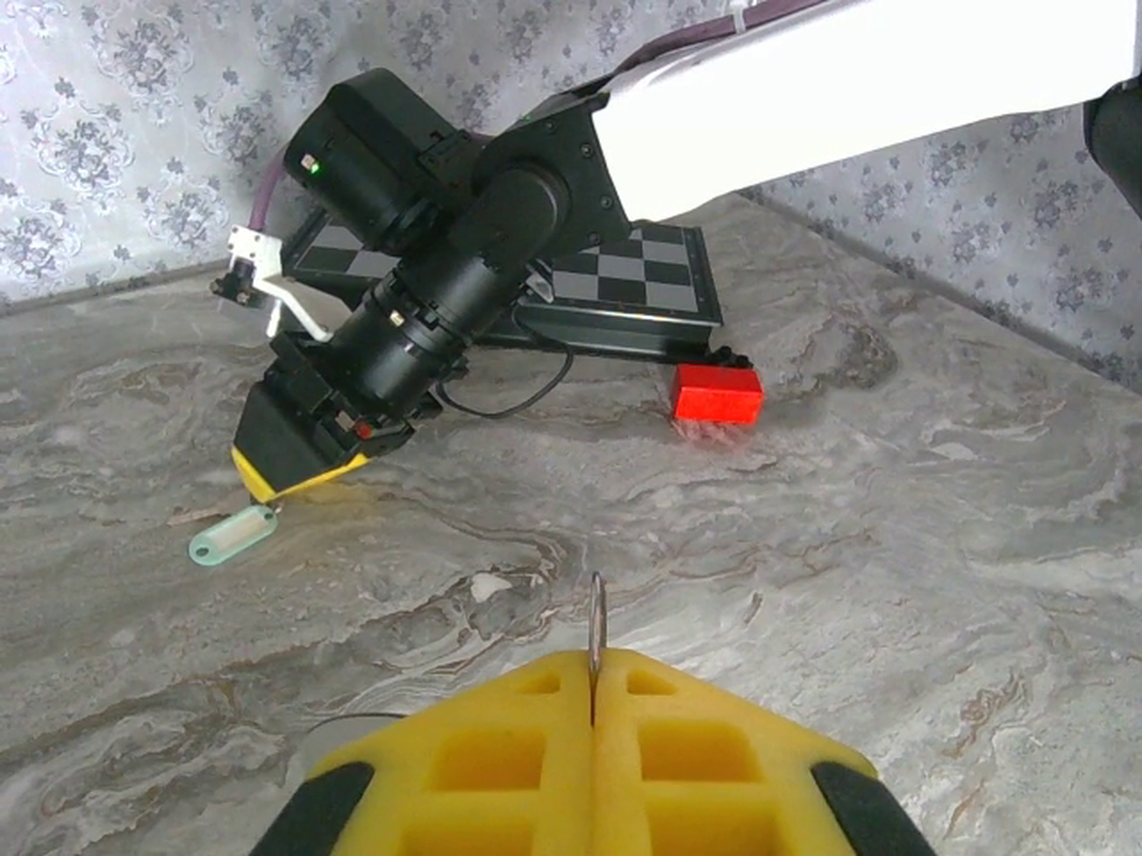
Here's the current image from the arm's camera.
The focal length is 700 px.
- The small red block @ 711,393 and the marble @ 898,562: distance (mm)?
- 164 millimetres or so.
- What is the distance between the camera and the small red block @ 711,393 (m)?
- It's about 0.497 metres away.
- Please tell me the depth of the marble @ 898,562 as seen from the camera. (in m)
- Roughly 0.427 metres from the viewpoint.
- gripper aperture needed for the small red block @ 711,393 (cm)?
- Maybe 3.9 centimetres.
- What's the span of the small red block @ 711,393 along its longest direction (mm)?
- Somewhere around 63 millimetres.
